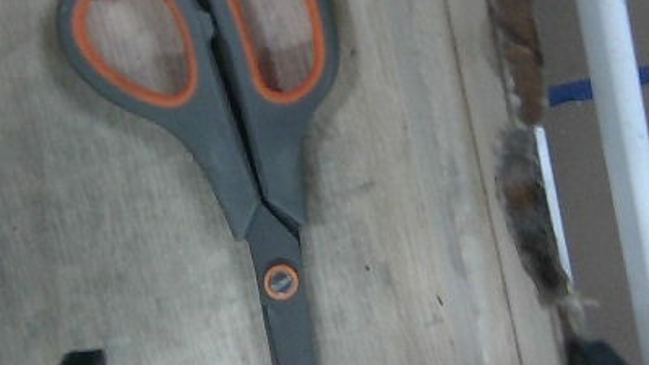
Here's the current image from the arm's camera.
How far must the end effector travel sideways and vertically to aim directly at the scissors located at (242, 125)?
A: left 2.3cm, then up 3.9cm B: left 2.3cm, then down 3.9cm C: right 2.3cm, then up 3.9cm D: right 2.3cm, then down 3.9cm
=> A
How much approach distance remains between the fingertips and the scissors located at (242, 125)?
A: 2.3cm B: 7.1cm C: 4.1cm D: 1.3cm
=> B
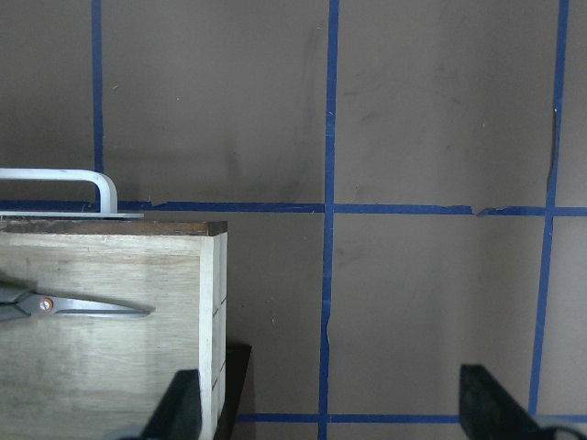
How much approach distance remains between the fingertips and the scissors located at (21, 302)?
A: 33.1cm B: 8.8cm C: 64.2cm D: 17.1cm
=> D
